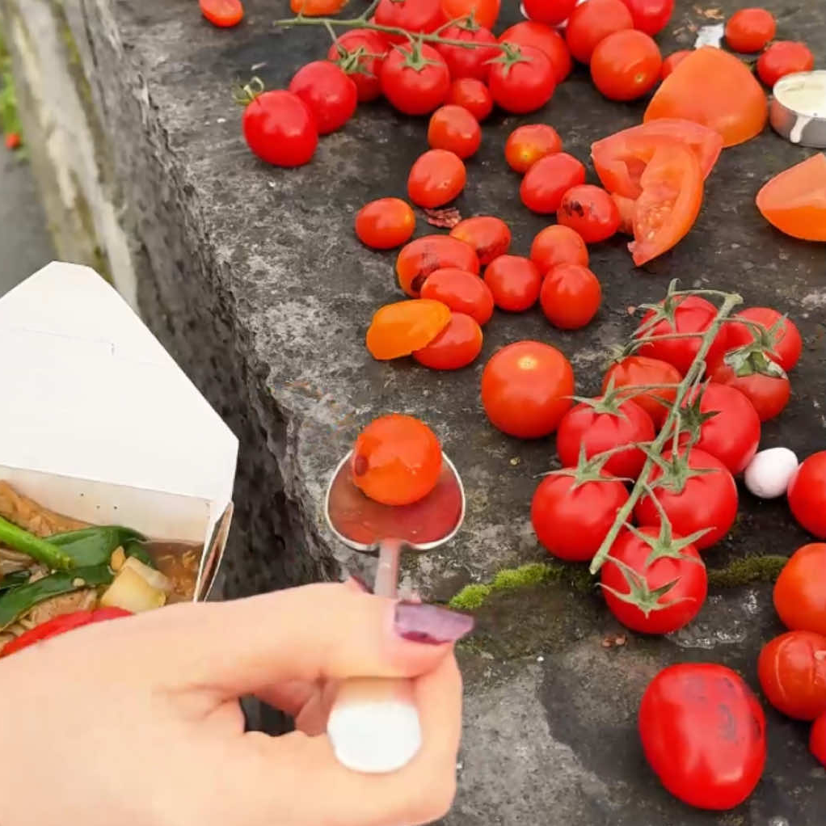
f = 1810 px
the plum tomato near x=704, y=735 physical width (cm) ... 4
